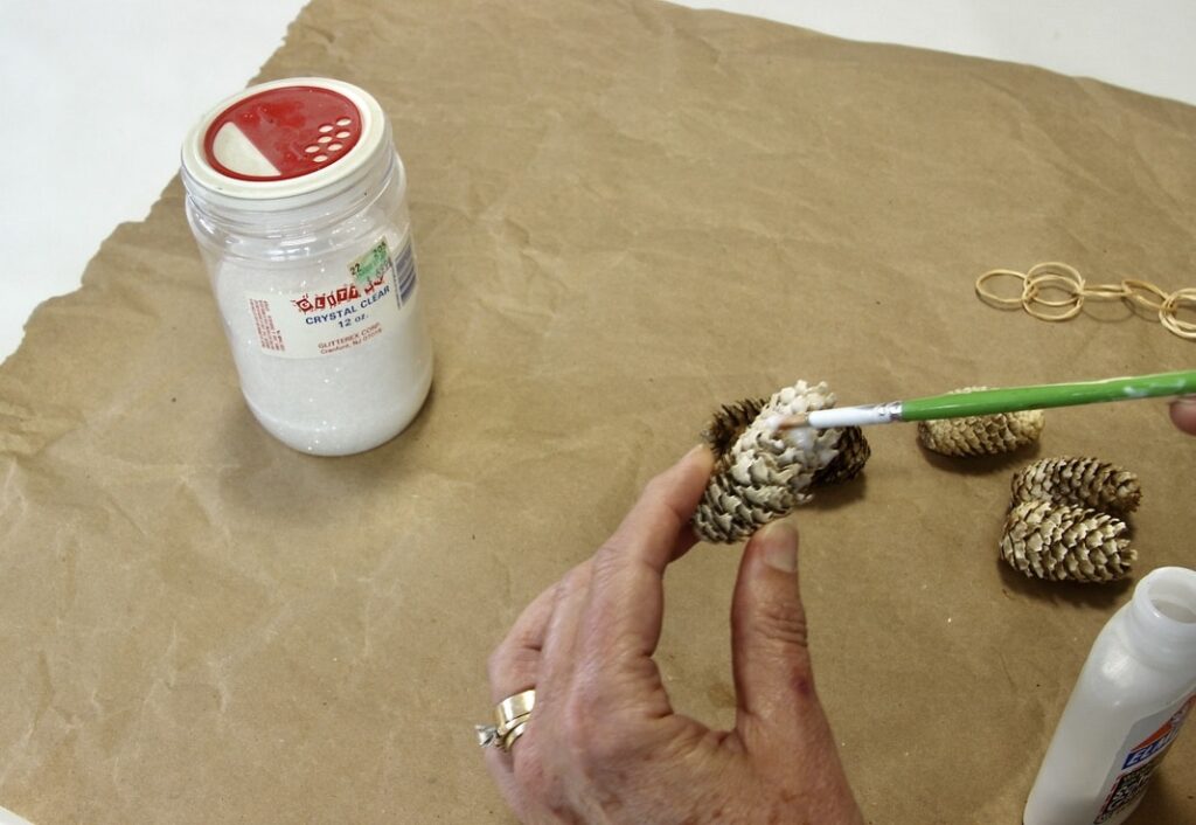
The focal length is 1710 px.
[request] Please give distance of the pinecone near (770, 463) from the red jar lid near (286, 143). [inches] Answer in JSON.
[reply] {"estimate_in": 8.1}
[request] width check, the pinecone near (770, 463) vs 0.6 inches: is it wider
Answer in JSON.
[reply] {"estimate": true}
[request] How long is it, the glitter jar near (311, 261)? [inches] Answer in JSON.
[reply] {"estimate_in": 5.1}
[request] Set the gripper width for the glitter jar near (311, 261): how wide is it? [inches] Answer in JSON.
[reply] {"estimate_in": 2.7}
